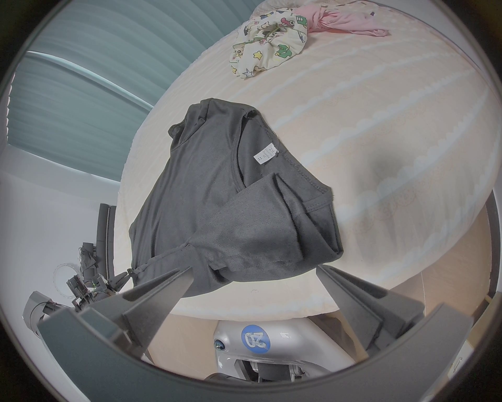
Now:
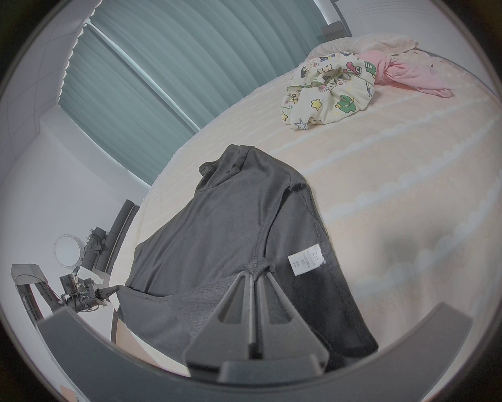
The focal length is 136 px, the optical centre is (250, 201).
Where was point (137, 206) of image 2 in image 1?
[113, 206]
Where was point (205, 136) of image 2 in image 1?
[162, 108]
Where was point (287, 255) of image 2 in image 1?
[253, 156]
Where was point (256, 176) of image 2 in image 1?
[220, 118]
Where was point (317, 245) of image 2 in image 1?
[271, 143]
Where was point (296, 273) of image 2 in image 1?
[260, 163]
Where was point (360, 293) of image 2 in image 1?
[307, 161]
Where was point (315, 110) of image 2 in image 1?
[258, 60]
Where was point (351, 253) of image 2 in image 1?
[294, 141]
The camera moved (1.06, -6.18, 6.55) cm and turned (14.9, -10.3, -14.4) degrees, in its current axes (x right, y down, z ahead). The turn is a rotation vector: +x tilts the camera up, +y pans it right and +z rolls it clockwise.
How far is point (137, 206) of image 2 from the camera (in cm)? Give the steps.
Match in image 1: (113, 206)
Lens distortion: too large to triangulate
Depth by eye ≈ 191.2 cm
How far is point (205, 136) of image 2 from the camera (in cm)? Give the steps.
Match in image 1: (162, 108)
Lens distortion: too large to triangulate
Depth by eye ≈ 79.6 cm
